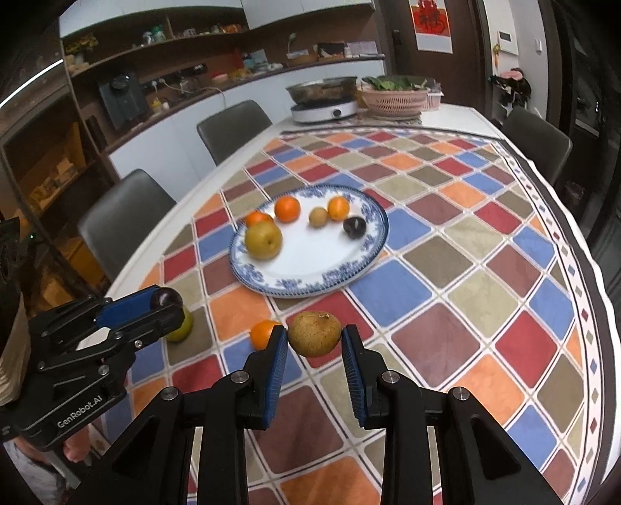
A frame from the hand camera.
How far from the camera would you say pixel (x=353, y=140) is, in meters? The camera sees pixel (x=353, y=140) at a depth of 0.552 m.
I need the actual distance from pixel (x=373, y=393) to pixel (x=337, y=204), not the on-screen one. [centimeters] Straight-line distance, pixel (x=373, y=393) to pixel (x=337, y=204): 27.6 cm.
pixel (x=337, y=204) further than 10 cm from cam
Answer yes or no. yes
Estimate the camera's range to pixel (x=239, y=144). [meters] From the viewpoint of this photo, pixel (x=239, y=144) is 0.858 m away.
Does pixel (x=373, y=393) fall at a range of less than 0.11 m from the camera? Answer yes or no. yes
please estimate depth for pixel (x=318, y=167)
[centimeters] The distance from the camera to pixel (x=318, y=167) is 47.1 cm.
